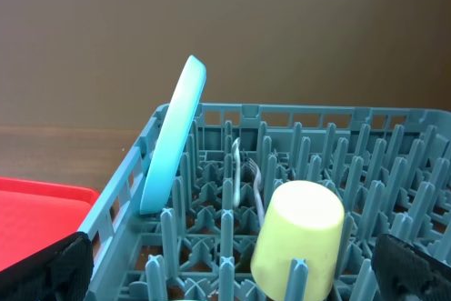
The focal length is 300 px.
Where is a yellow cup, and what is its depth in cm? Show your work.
Location: (299, 240)
Opposite edges: (259, 235), (338, 251)
Apparent size = √((338 - 259)² + (251 - 235)²) = 81 px
Actual size ≈ 6.4 cm
Distance from the camera = focal length · actual size / apparent size = 300 · 6.4 / 81 = 23.7 cm
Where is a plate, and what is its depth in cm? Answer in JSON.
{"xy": [172, 135], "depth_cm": 25.6}
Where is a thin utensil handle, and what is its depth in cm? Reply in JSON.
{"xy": [258, 190], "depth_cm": 38.4}
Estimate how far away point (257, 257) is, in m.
0.259
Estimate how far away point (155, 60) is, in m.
0.577
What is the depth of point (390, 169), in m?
0.474
